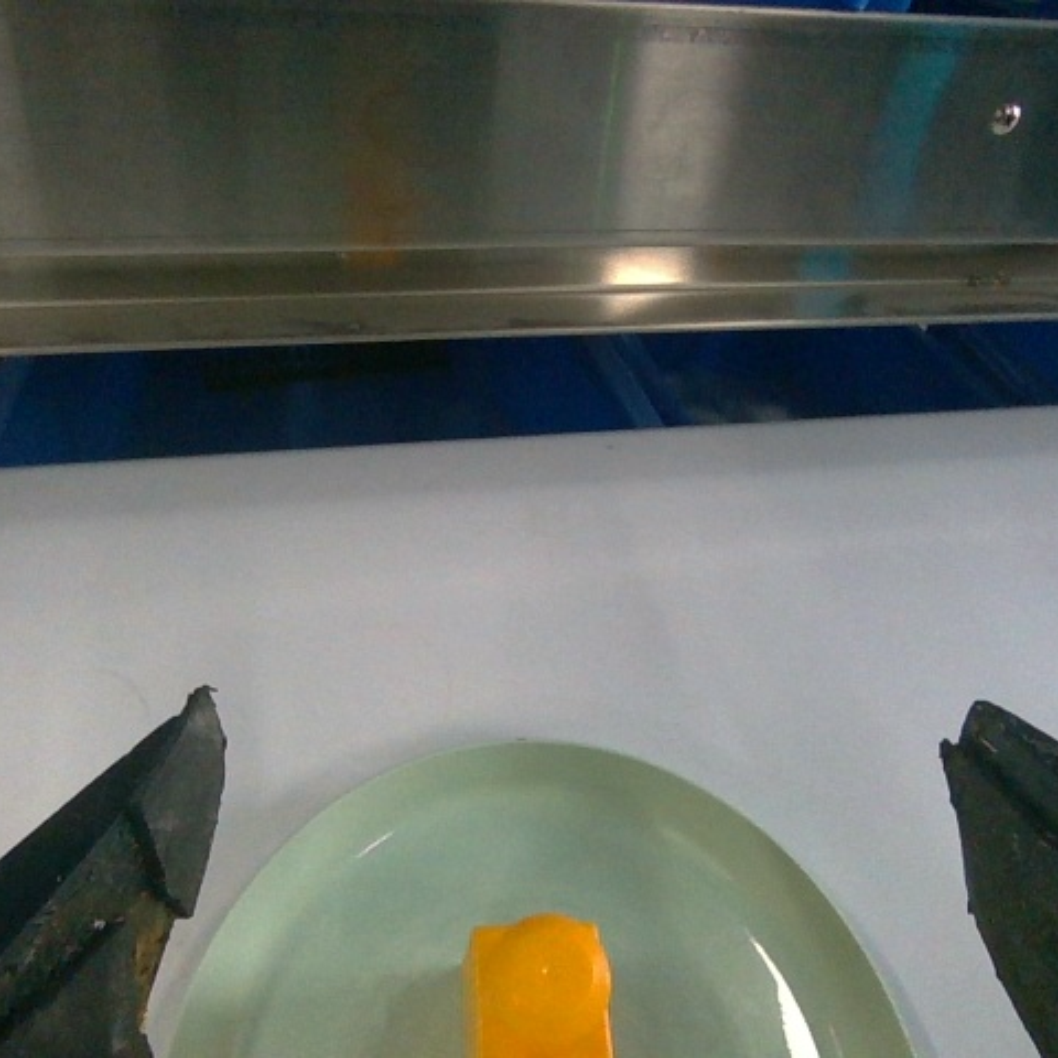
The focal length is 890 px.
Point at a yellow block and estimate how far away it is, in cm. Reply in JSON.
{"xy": [536, 988], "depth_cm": 18.9}
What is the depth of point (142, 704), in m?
0.284
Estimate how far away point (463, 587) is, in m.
0.330
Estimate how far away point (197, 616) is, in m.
0.308
